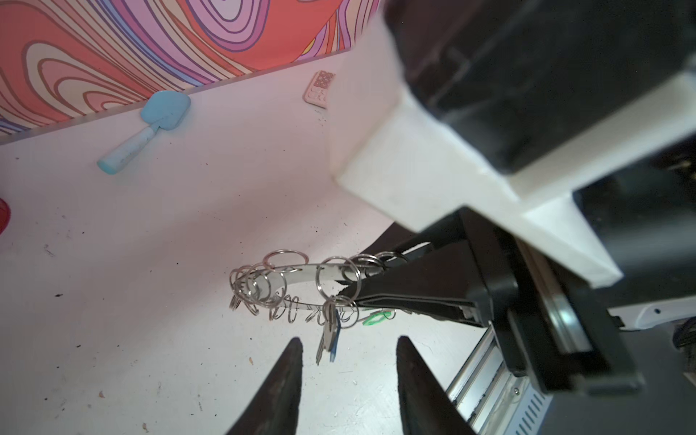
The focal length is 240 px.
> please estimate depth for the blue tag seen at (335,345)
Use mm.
129
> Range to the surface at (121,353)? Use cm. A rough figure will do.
31
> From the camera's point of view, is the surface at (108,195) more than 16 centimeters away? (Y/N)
Y.
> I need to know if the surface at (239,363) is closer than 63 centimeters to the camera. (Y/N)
Y.
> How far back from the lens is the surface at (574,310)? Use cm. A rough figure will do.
7
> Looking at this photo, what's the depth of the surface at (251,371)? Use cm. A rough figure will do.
33
